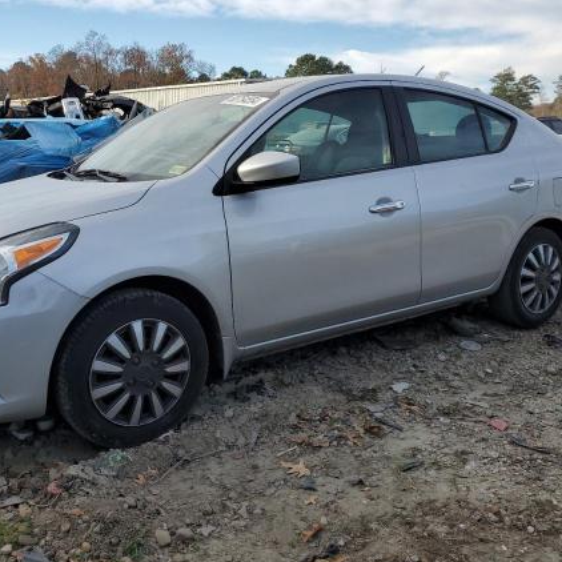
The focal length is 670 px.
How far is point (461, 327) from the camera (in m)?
4.64
